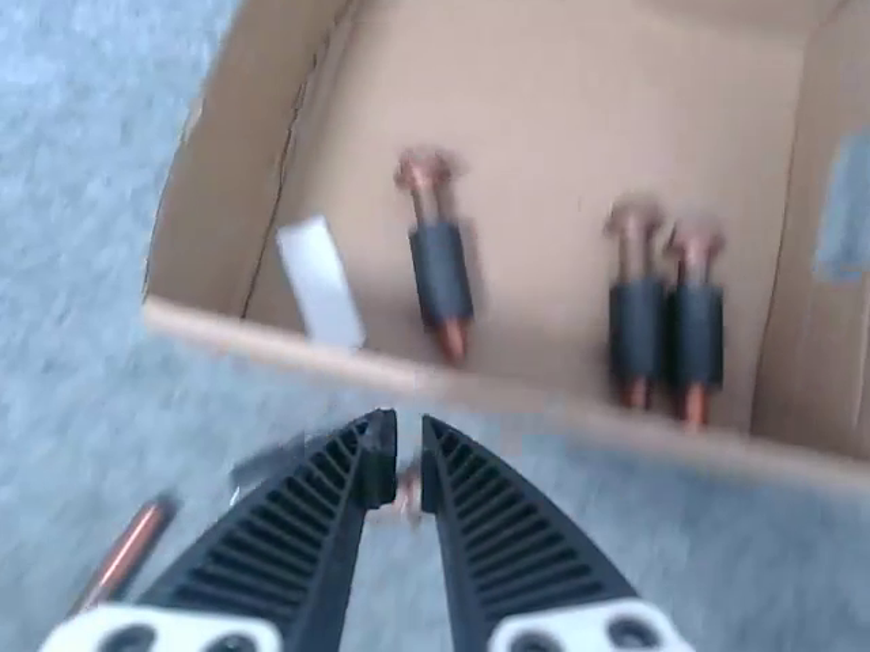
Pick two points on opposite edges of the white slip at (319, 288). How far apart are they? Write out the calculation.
Real span ≈ 1.9 cm
Edge pixels: (295, 297), (346, 279)
Apparent span = sqrt((346 - 295)^2 + (297 - 279)^2) = 54 px
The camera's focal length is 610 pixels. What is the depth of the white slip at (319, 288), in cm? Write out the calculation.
Depth = focal length * real span / apparent span = 610 * 1.9 / 54 = 21.5 cm
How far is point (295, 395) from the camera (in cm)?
21.5
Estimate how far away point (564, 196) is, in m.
0.23
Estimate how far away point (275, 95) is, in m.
0.21
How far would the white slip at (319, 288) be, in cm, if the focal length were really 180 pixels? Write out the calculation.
Depth = focal length * real span / apparent span = 180 * 1.9 / 54 = 6.3 cm
